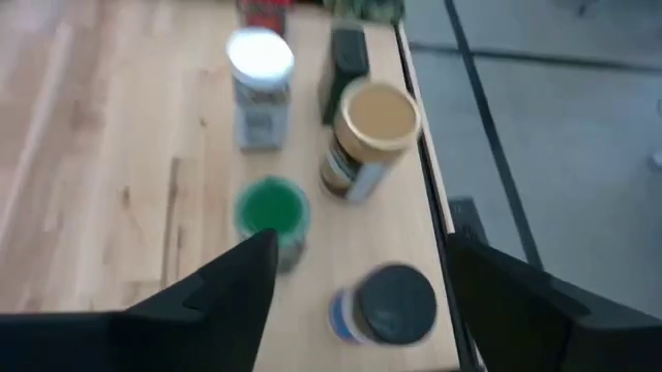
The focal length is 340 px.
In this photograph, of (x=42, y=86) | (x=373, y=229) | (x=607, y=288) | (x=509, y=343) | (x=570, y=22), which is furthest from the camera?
(x=570, y=22)

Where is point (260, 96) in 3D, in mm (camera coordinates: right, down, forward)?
(-54, -69, 250)

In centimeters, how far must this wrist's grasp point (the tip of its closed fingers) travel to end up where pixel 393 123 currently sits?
14.4

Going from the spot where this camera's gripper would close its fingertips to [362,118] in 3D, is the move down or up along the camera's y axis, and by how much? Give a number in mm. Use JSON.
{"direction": "up", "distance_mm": 67}

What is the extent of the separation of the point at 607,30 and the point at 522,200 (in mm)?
1763

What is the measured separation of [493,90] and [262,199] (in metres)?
2.053

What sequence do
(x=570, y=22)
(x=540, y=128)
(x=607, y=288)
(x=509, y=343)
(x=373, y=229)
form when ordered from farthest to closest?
(x=570, y=22) → (x=540, y=128) → (x=607, y=288) → (x=373, y=229) → (x=509, y=343)

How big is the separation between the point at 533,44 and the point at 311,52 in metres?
2.349

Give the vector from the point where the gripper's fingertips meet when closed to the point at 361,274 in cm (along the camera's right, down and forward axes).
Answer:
(1.6, 5.8, 18.9)

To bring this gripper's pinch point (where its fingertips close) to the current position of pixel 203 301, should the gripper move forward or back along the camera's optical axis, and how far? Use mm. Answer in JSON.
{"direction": "back", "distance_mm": 47}

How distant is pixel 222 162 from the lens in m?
0.473

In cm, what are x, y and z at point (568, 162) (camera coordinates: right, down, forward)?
(127.0, -13.9, 178.6)

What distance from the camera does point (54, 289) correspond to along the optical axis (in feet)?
1.226

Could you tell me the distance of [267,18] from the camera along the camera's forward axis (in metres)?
0.324

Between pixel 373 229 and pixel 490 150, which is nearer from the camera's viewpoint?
pixel 373 229

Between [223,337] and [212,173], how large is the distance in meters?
0.426

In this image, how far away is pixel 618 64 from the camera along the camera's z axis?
7.345ft

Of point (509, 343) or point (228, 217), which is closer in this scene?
point (509, 343)

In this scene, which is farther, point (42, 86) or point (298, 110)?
point (42, 86)

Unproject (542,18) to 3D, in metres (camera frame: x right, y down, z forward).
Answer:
(1.462, -1.184, 2.305)

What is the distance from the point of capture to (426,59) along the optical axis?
6.284 feet

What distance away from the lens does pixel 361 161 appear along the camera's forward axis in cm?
24.4

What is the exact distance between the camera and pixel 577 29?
2326 millimetres

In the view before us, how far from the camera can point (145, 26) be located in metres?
0.543

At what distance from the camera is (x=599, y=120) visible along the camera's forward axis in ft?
6.483

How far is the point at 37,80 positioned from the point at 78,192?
192 millimetres

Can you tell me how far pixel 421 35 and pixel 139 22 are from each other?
1800mm
